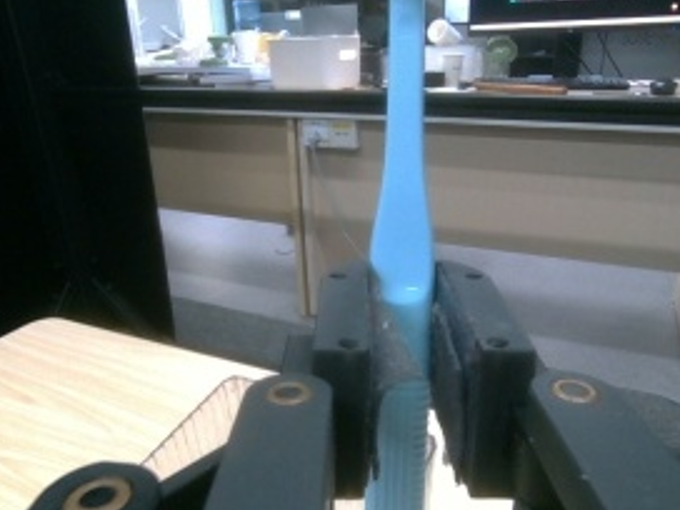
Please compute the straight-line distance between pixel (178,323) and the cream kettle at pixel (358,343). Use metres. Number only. Can't see any cream kettle
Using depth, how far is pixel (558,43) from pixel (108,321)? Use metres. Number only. 1.61
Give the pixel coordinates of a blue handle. (403,258)
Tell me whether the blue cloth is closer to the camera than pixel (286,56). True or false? No blue cloth visible
